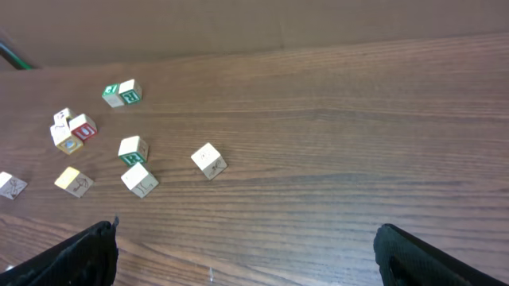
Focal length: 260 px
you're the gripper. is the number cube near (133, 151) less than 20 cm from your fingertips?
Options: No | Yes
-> No
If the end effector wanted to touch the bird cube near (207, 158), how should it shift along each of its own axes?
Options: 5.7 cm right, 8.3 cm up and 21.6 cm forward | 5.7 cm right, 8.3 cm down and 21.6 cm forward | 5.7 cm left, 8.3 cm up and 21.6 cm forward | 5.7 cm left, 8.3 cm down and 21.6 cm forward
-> 5.7 cm left, 8.3 cm down and 21.6 cm forward
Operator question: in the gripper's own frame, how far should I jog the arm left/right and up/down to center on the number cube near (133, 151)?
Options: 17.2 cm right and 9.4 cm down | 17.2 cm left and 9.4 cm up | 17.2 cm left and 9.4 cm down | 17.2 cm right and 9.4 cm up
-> 17.2 cm left and 9.4 cm down
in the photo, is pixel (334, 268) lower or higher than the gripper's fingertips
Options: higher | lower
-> lower
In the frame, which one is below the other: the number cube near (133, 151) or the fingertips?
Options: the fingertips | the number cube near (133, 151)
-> the fingertips
